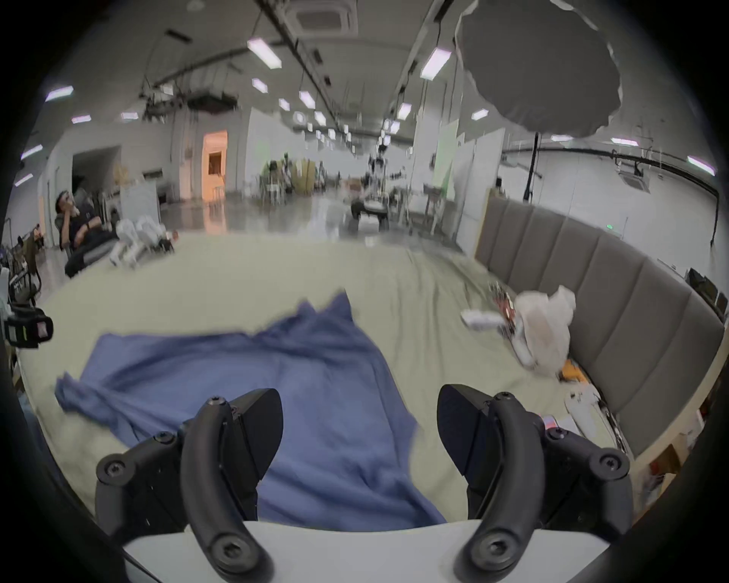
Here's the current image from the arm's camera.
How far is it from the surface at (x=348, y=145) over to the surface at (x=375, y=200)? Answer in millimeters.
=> approx 3704 millimeters
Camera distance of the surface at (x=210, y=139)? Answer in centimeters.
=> The surface at (x=210, y=139) sits about 455.6 centimeters away.
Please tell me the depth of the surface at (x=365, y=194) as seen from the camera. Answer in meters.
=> The surface at (x=365, y=194) sits about 3.778 meters away.
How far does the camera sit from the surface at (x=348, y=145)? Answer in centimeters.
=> 597.6 centimeters from the camera.
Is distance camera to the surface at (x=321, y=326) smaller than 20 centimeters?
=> no
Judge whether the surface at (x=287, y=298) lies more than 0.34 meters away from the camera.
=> yes
